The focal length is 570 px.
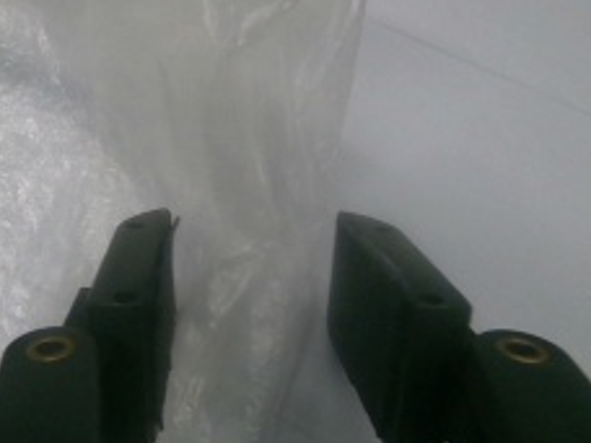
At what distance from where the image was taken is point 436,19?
6.37 inches

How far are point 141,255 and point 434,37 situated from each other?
11.0 cm

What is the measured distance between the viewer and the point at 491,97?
153mm

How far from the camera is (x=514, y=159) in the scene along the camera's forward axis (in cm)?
14.6

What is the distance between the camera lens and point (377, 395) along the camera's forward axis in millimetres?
84

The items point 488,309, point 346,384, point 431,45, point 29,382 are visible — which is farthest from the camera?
point 431,45

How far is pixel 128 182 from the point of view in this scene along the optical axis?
0.11 metres

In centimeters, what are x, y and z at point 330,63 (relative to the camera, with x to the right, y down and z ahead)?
(0.8, -4.0, 14.5)

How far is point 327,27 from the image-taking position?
149mm

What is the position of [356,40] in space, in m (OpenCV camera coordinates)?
(0.015, -0.046, 0.149)

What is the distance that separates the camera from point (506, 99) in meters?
0.15

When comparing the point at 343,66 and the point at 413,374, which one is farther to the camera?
the point at 343,66

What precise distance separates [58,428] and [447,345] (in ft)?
0.16

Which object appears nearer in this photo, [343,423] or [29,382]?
[29,382]

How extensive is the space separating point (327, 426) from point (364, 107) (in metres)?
0.07

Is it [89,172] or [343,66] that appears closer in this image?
[89,172]

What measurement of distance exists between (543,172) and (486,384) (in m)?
0.09

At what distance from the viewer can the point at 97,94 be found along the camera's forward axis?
133 mm

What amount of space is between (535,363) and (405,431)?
1.9 centimetres

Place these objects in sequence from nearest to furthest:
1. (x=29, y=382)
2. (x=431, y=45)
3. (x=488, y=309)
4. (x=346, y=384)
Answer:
(x=29, y=382) → (x=346, y=384) → (x=488, y=309) → (x=431, y=45)

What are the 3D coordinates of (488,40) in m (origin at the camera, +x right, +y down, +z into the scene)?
(0.051, -0.049, 0.163)

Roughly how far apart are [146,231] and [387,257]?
38mm

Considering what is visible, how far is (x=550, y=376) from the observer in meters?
0.07
